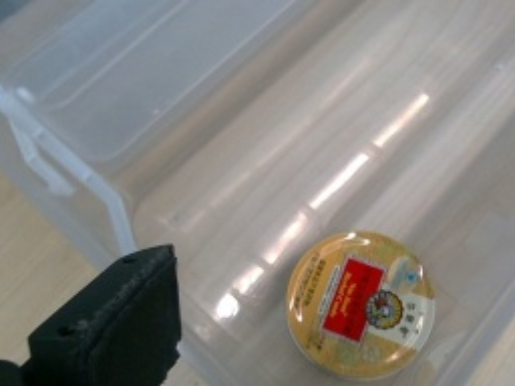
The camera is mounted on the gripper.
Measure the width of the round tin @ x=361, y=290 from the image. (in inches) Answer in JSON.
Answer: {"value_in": 2.7}
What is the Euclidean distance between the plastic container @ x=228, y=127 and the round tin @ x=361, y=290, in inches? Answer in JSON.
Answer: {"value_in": 5.4}
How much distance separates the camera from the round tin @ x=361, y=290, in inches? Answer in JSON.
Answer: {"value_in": 8.2}
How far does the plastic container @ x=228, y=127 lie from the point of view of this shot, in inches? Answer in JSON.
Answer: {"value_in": 10.7}
